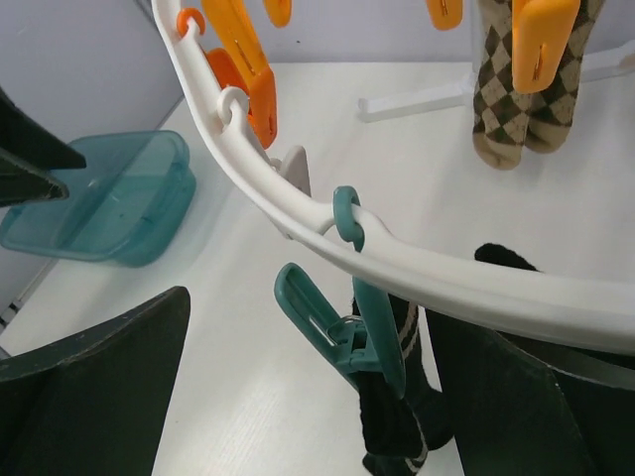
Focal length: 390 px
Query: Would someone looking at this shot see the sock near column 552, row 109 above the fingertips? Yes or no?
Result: Yes.
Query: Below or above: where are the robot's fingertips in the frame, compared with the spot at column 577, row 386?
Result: Above.
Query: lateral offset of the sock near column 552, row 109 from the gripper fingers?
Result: 23.8 centimeters right.
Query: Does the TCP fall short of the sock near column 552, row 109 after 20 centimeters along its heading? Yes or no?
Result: yes
